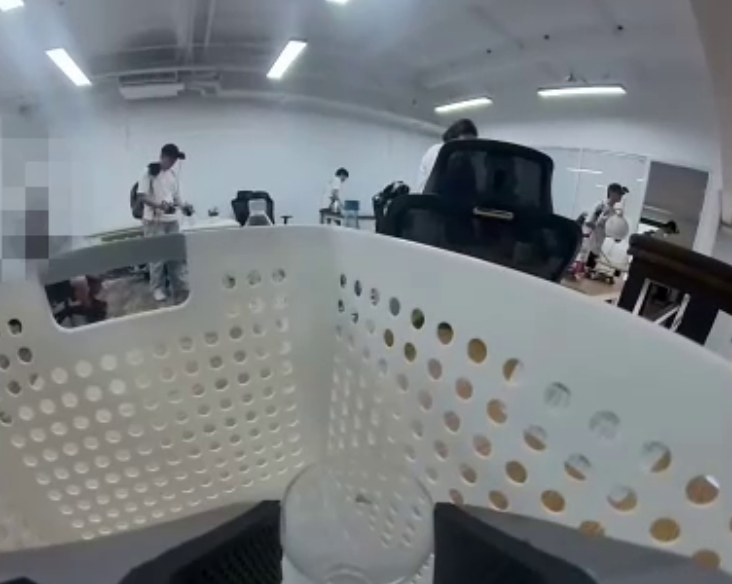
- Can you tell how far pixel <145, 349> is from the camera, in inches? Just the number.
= 5.6
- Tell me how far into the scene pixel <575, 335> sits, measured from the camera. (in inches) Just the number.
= 2.9
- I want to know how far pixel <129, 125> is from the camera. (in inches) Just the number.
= 152.1
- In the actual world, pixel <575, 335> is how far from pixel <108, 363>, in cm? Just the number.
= 21.4
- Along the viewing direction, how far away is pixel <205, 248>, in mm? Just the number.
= 155
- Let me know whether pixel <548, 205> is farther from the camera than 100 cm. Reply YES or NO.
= NO
